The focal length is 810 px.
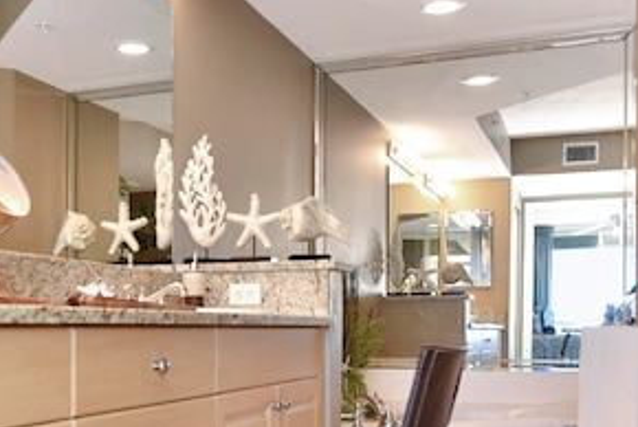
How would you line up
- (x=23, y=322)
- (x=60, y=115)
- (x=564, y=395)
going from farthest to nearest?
(x=564, y=395) → (x=60, y=115) → (x=23, y=322)

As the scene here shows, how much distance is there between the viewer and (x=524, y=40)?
12.7ft

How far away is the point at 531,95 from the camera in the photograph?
13.4 feet

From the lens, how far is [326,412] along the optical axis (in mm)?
2568

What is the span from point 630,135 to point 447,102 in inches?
37.2

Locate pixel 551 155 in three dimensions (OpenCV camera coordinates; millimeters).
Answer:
(1082, -260, 3986)

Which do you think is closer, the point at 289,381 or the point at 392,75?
the point at 289,381

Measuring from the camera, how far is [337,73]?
423 centimetres

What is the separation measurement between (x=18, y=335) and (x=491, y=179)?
10.6ft

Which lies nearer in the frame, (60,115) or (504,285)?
(60,115)

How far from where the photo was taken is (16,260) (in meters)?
1.99

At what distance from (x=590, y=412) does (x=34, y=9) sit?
7.52 ft

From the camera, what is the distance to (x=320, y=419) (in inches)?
99.6

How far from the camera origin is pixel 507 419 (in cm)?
328

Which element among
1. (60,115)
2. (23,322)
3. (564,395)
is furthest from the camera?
(564,395)

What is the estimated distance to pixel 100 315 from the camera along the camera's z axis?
4.49ft

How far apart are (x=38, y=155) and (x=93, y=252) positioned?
14.3 inches

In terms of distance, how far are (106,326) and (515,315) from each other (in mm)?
2836

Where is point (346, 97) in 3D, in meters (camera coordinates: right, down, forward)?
(0.13, -0.58, 4.30)

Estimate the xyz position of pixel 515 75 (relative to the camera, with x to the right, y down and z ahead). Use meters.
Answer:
(0.92, -0.64, 4.05)

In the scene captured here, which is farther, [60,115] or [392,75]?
[392,75]

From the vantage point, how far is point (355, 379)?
372 centimetres

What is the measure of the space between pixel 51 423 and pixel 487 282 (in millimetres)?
3047
